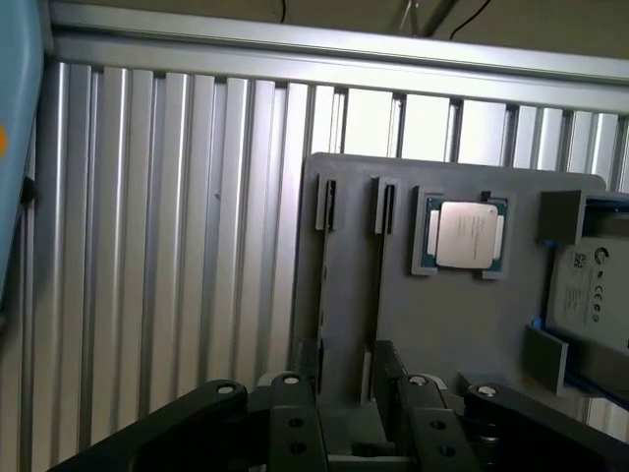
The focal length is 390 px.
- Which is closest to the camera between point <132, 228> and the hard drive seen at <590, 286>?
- the hard drive seen at <590, 286>
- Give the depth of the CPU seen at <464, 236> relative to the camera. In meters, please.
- 0.249 meters
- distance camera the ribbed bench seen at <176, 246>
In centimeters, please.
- 26.3 centimeters
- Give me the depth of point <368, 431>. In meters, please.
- 0.268 meters
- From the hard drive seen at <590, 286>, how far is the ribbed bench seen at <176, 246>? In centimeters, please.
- 26.1 centimeters
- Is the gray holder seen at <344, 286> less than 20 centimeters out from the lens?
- no
